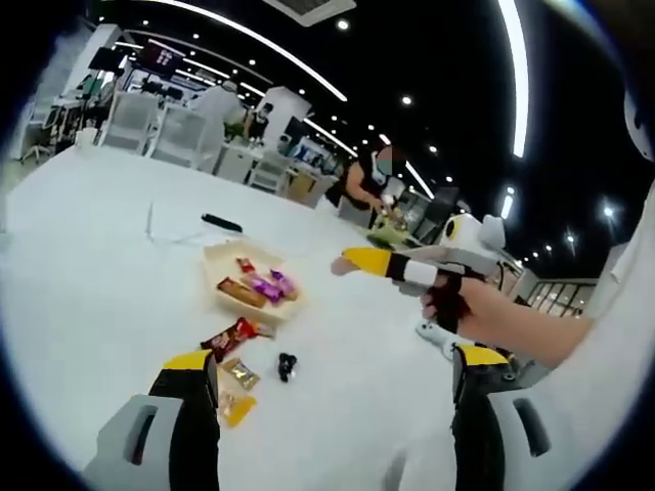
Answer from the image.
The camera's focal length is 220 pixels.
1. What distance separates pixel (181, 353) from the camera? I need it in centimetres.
The depth of pixel (181, 353) is 19.1 centimetres.
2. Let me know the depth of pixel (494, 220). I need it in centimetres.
Pixel (494, 220) appears at a camera distance of 20.3 centimetres.
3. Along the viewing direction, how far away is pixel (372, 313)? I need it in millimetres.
Measured from the camera, pixel (372, 313) is 548 millimetres away.
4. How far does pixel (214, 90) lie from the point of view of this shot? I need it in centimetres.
Pixel (214, 90) is at a depth of 140.5 centimetres.
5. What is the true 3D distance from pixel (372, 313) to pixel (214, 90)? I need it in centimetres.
As the crow flies, pixel (372, 313) to pixel (214, 90) is 223.7 centimetres.
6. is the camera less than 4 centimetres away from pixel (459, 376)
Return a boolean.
false
